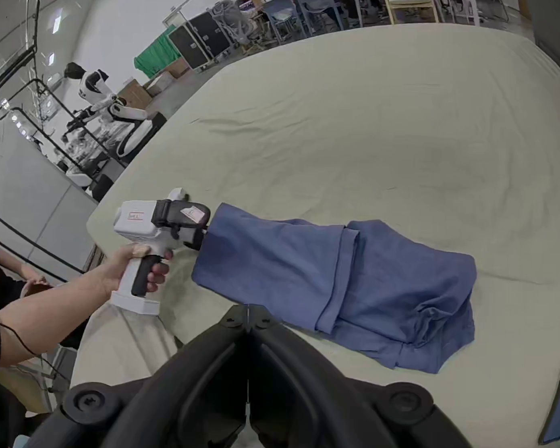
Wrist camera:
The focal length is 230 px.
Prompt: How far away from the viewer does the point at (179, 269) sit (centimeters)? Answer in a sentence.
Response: That's 45.4 centimetres.

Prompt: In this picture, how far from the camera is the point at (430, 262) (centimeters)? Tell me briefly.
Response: 25.2 centimetres.

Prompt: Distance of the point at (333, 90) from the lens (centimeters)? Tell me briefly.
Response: Estimated at 58.3 centimetres.

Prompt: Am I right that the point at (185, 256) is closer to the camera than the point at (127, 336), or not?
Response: No

